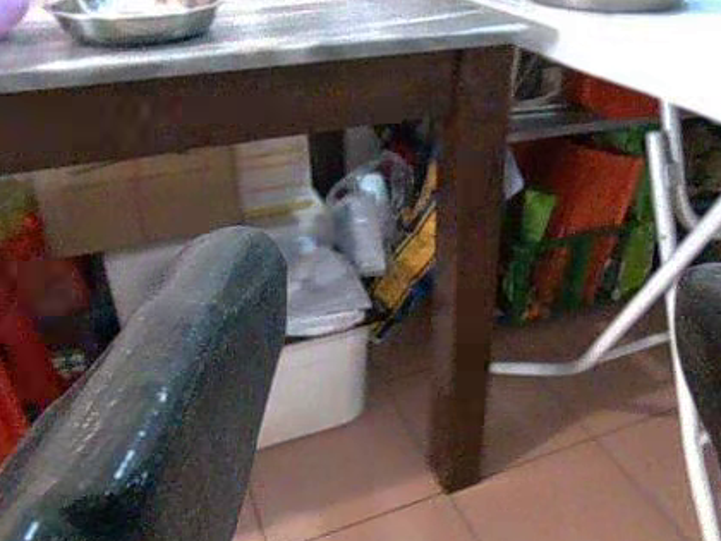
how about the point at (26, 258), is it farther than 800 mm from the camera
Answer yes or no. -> yes
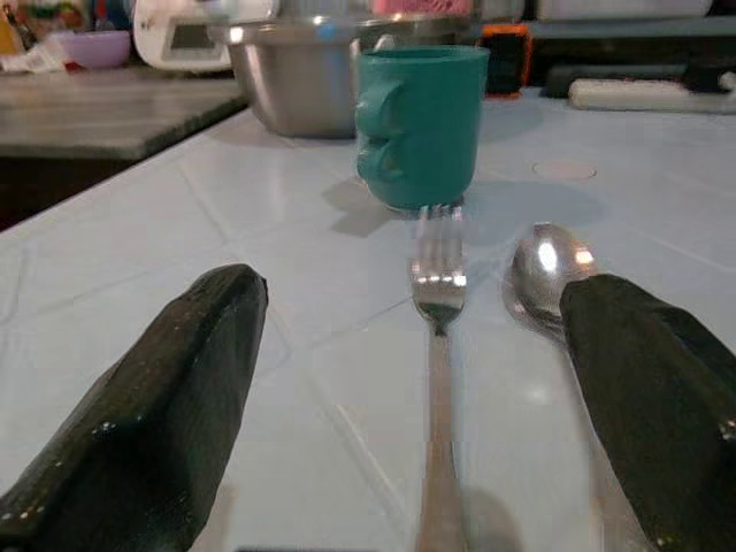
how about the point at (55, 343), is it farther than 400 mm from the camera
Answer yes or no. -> no
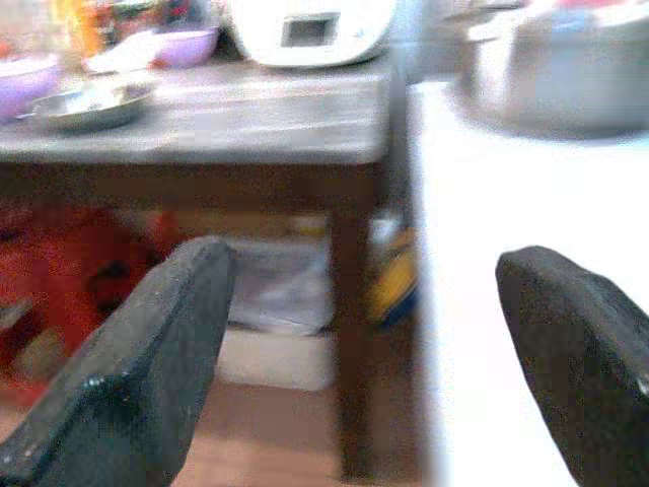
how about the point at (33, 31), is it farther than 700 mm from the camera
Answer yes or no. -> yes
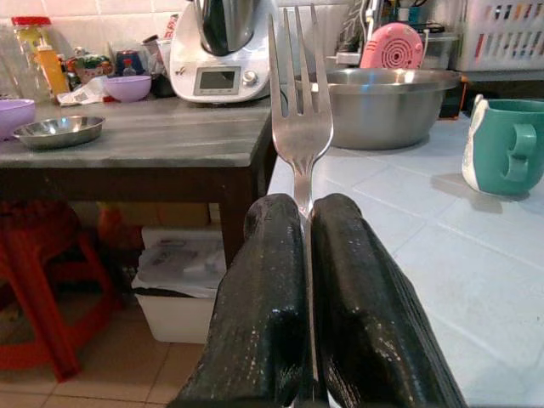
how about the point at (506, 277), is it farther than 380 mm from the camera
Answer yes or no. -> no
